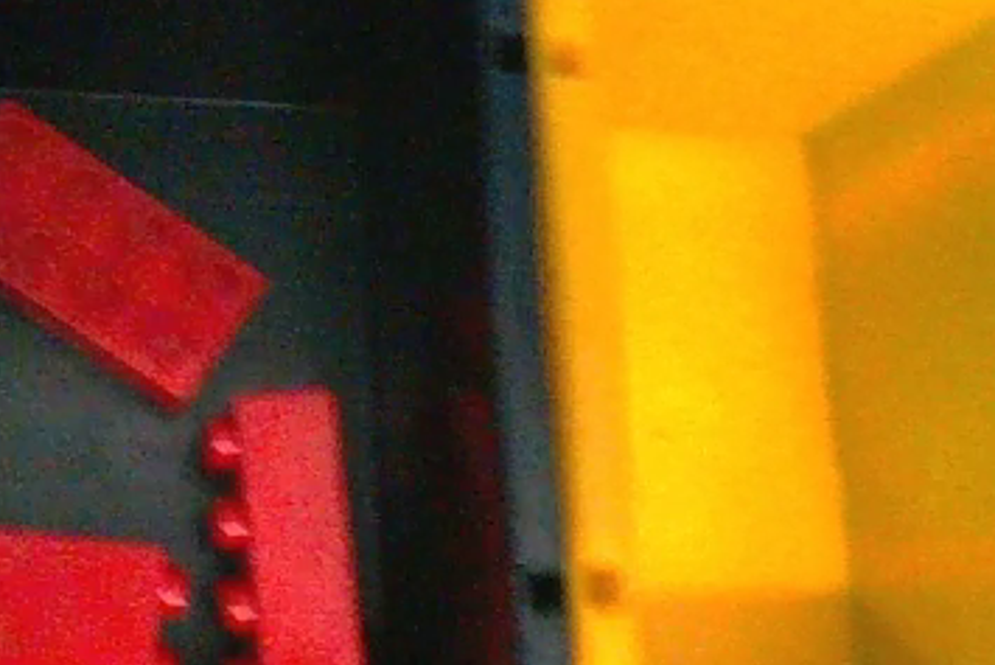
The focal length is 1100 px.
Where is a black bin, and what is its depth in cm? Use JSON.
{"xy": [273, 32], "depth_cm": 21.9}
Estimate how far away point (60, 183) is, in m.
0.217
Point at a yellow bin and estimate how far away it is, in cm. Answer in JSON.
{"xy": [870, 565], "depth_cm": 26.4}
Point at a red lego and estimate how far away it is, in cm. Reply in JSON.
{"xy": [79, 248], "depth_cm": 21.7}
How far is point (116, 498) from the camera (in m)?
0.230
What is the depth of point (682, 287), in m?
0.271
